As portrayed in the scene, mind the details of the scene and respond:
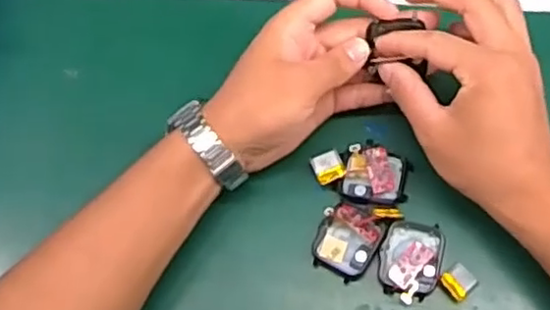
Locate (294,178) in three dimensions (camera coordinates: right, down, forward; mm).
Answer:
(13, 15, 436)

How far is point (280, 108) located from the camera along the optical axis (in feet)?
1.27

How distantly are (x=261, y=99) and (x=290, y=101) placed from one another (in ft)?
0.05

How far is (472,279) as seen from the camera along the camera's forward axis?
15.84 inches

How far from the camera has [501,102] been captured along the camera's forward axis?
348mm

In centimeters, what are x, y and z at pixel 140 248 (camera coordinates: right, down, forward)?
(-7.6, 5.4, 39.0)

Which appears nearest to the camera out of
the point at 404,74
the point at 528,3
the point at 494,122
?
the point at 494,122

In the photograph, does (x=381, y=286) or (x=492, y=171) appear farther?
(x=381, y=286)

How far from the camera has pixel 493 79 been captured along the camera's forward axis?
34.7 centimetres

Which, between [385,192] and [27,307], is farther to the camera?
[385,192]

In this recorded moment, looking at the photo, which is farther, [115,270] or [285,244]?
[285,244]

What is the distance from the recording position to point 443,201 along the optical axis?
0.43 m

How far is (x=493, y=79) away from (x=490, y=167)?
48mm

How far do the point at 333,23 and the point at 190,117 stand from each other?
4.15 inches

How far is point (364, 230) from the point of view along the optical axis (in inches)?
16.40

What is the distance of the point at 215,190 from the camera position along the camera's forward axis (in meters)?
0.41

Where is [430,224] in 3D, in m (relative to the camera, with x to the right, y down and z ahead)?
(0.100, 0.044, 0.420)

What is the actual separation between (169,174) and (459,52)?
0.18m

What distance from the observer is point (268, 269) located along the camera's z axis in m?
0.42

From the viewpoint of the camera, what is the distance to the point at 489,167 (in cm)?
35.6

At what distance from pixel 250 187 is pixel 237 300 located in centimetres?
7.2

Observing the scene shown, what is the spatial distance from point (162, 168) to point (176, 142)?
1.7cm

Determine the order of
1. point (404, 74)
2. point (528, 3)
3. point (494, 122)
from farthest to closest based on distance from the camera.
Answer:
point (528, 3)
point (404, 74)
point (494, 122)
